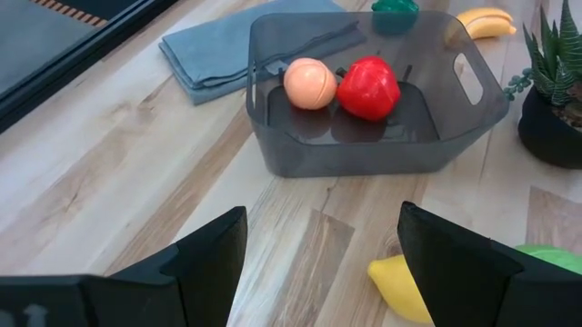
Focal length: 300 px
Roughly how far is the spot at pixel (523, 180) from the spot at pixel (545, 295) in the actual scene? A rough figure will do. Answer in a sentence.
The distance of the spot at pixel (523, 180) from the spot at pixel (545, 295) is about 29 centimeters.
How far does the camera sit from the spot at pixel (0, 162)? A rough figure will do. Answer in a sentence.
The distance from the camera to the spot at pixel (0, 162) comes out to 28 centimeters.
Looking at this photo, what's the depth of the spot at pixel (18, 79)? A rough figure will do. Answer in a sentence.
The spot at pixel (18, 79) appears at a camera distance of 158 centimeters.
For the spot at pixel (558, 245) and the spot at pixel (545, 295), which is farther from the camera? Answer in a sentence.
Depth comparison of the spot at pixel (558, 245) and the spot at pixel (545, 295): the farther is the spot at pixel (558, 245).
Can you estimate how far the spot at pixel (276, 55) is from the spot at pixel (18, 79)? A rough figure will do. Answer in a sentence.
The spot at pixel (276, 55) lies at a distance from the spot at pixel (18, 79) of about 197 centimeters.
